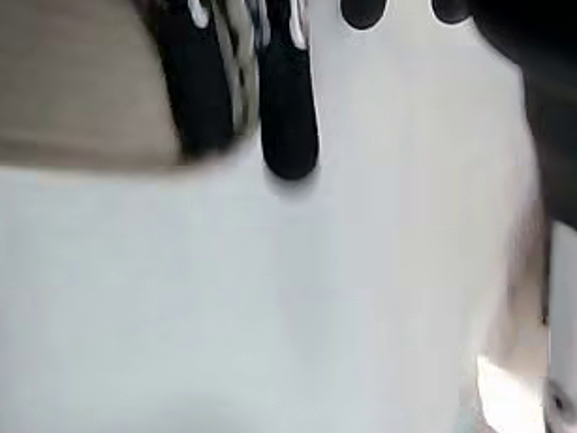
How much farther from the camera is pixel column 288, row 89 than pixel column 557, row 230?
A: 26 cm
B: 12 cm
C: 6 cm
Answer: C
Estimate how far from the lens pixel column 83, row 46 is.
A: 11 cm
B: 40 cm
C: 21 cm
D: 77 cm
Answer: A
Could you estimate how far pixel column 15, row 76 is from the camera?
A: 2 cm
B: 10 cm
C: 3 cm
D: 6 cm
Answer: B
Going by depth from the camera, is pixel column 15, row 128 the nearer one relative to pixel column 562, row 93?
A: Yes
B: No
Answer: B
Between pixel column 562, row 93 and pixel column 288, row 89, what's the distance?
A: 17 cm
B: 8 cm
Answer: B
Quick one: depth of pixel column 72, row 115?
A: 11 cm
B: 24 cm
C: 50 cm
D: 5 cm
Answer: A
I'm wondering how far pixel column 557, row 230 is from pixel column 15, row 76.
A: 9 cm
B: 17 cm
C: 5 cm
D: 3 cm
Answer: A
